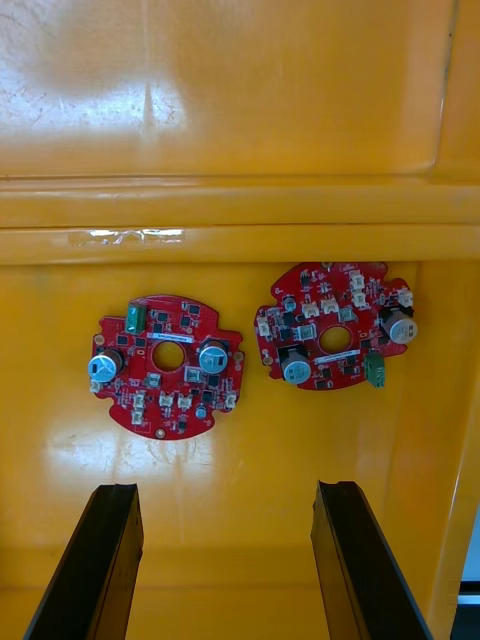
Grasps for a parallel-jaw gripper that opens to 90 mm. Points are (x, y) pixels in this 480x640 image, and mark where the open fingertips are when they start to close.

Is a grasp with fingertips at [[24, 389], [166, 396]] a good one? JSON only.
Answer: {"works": false, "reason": "finger_hits_object"}

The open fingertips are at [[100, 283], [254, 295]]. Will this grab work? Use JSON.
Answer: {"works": false, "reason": "slips"}

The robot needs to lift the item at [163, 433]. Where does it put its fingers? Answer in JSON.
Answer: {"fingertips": [[103, 406], [242, 416]]}

